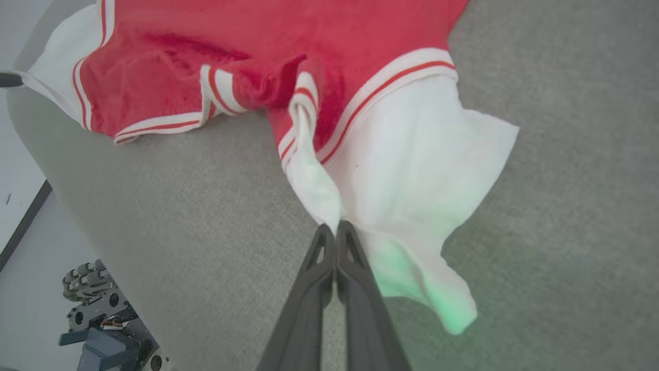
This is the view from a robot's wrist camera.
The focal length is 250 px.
Which is farther out, the spot at (260, 141) or the garment at (411, 154)? Not visible? Then just say "N/A".
the spot at (260, 141)
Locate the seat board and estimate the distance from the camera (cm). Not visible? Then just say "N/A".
N/A
